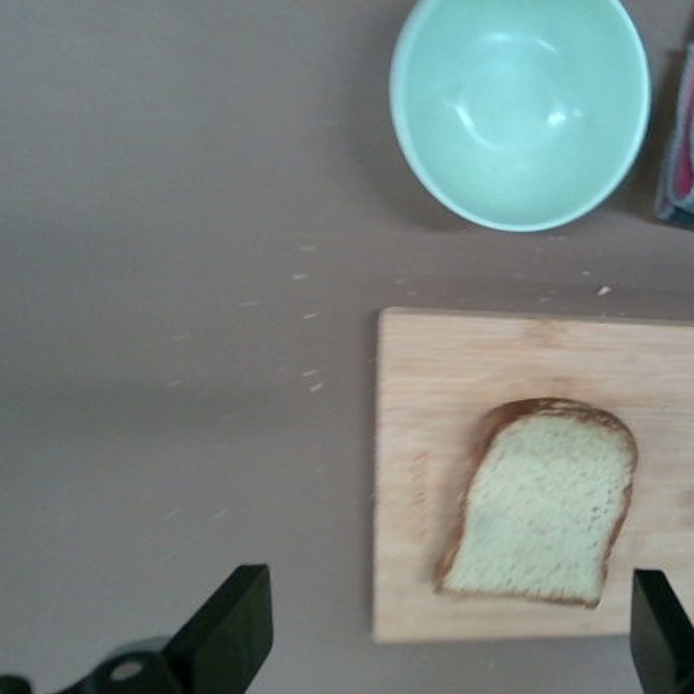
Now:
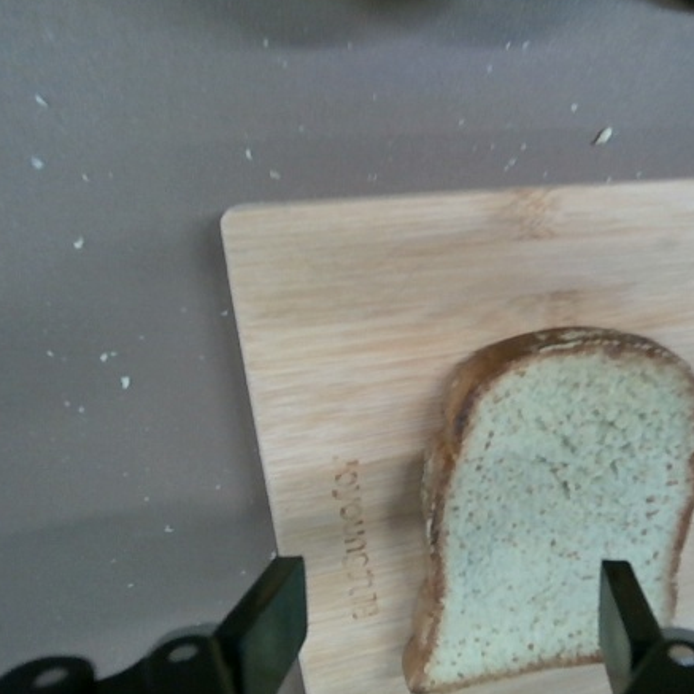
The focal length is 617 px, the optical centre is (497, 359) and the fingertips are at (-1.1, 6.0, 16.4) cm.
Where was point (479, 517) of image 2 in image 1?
[489, 498]
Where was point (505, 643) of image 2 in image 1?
[493, 576]
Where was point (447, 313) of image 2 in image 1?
[491, 380]
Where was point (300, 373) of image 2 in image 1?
[407, 400]
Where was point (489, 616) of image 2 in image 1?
[486, 557]
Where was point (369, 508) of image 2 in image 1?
[430, 480]
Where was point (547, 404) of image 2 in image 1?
[537, 442]
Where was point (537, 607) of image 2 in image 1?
[515, 559]
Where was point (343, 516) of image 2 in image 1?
[413, 482]
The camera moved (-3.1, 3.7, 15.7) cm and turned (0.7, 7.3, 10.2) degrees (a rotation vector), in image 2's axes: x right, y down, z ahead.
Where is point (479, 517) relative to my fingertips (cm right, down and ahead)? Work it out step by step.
In image 1: (489, 498)
Lens distortion: small
With the camera's turn undone = (489, 498) rotated by (-0.7, -7.3, -10.2) degrees = (436, 513)
Shift in x = 436 - 479 = -43 px
Pixels from centre = 436 - 497 = -61 px
Depth = (focal length · move right - pixels from centre · move ahead) / shift = (617 · (-3.1) - (-61) · 15.7) / (-43) = (-1912.7 - (-957.7)) / (-43) = -955 / (-43) = 22.2 cm
Right of the camera = (x - centre x) · depth / focal length = (479 - 497) · 22.2 / 617 = -0.6 cm
Down from the camera = (y - centre y) · depth / focal length = (517 - 359) · 22.2 / 617 = 5.7 cm
From the fingertips = (right, down, depth) - fingertips = (-0.6, 5.7, 22.2) - (-1.1, 6.0, 16.4) = (0.5, -0.3, 5.8) cm
Between the fingers? no
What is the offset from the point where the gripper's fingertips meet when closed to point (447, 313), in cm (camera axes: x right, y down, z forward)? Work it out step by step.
In image 1: (491, 380)
Lens distortion: small
With the camera's turn undone = (491, 380) rotated by (-0.7, -7.3, -10.2) degrees = (417, 396)
Shift in y = 396 - 313 = 83 px
Pixels from centre = 396 - 359 = 37 px
Depth = (focal length · move down - pixels from centre · move ahead) / shift = (617 · 3.7 - 37 · 15.7) / 83 = (2282.9 - 580.9) / 83 = 1702 / 83 = 20.5 cm
Right of the camera = (x - centre x) · depth / focal length = (447 - 497) · 20.5 / 617 = -1.7 cm
Down from the camera = (y - centre y) · depth / focal length = (313 - 359) · 20.5 / 617 = -1.5 cm
From the fingertips = (right, down, depth) - fingertips = (-1.7, -1.5, 20.5) - (-1.1, 6.0, 16.4) = (-0.6, -7.5, 4.1) cm
Between the fingers? no
